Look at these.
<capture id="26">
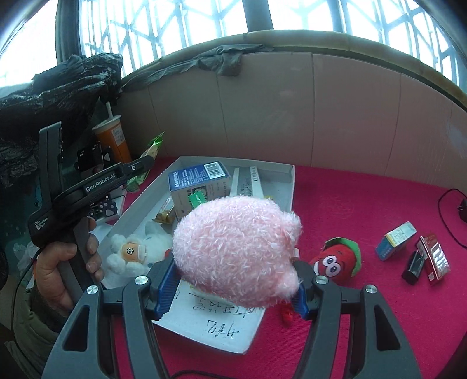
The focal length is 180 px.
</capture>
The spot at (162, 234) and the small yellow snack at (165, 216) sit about 5 centimetres from each other.
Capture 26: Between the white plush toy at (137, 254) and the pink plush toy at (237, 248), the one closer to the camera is the pink plush toy.
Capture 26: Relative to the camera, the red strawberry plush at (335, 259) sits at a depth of 16 centimetres.
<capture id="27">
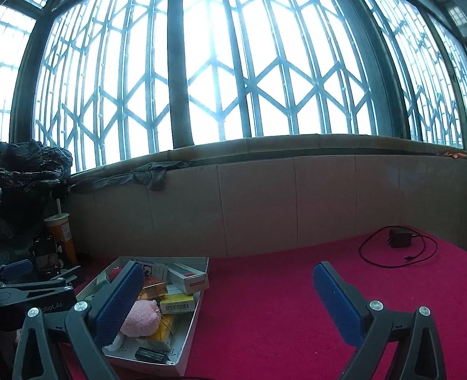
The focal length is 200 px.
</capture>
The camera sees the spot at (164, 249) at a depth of 53 centimetres.
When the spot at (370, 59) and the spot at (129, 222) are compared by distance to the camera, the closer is the spot at (129, 222).
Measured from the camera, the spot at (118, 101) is 70 centimetres away.
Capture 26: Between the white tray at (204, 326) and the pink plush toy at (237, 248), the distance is 15 centimetres.
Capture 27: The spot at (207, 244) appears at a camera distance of 53 centimetres.
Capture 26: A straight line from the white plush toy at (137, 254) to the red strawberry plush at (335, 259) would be 23 centimetres long.
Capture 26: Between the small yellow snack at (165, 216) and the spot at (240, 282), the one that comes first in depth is the spot at (240, 282).
